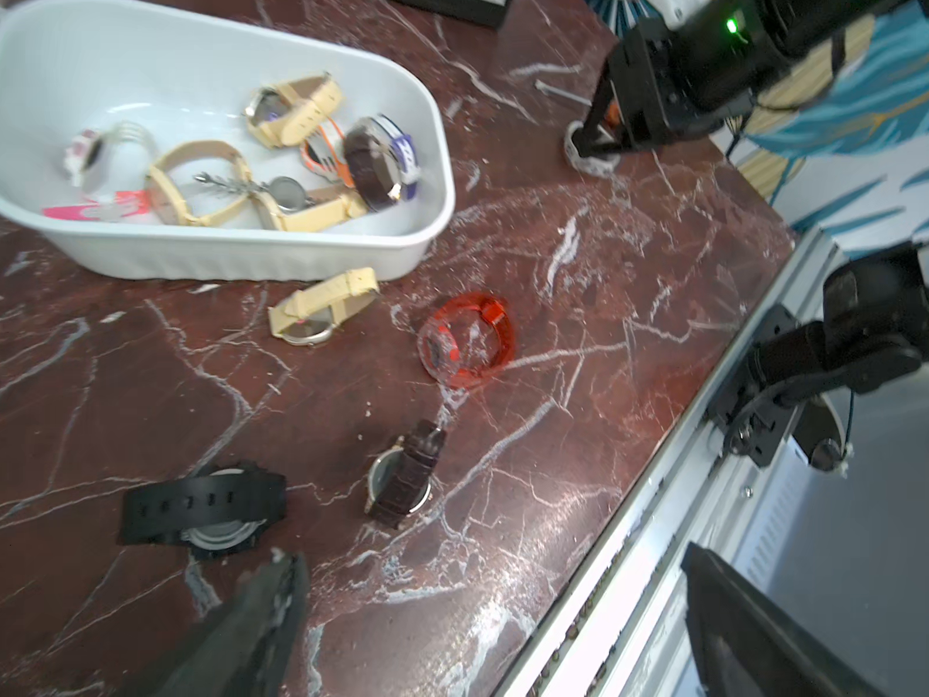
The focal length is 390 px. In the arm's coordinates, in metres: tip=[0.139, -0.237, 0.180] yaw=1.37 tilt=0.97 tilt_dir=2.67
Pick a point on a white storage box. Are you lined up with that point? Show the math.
White storage box: pixel (81, 63)
Where the gripper would land, going straight down: (388, 555)
Error right in the image ≈ -0.226 m
Error up in the image ≈ 0.264 m
Image right, in the arm's axes = (cos(yaw), sin(yaw)) = (cos(1.37), sin(1.37)) = (0.199, 0.980)
Image up, in the arm's axes = (-sin(yaw), cos(yaw)) = (-0.980, 0.199)
Move = error right × image right + error up × image up = -0.226 × (0.199, 0.980) + 0.264 × (-0.980, 0.199) = (-0.304, -0.169) m
Goal = tip + move = (0.139, -0.237) + (-0.304, -0.169) = (-0.165, -0.406) m
Length of the move = √((-0.304)² + (-0.169)²) = 0.348 m
Lined up (within 0.02 m)? 0.348 ≥ 0.02, so no
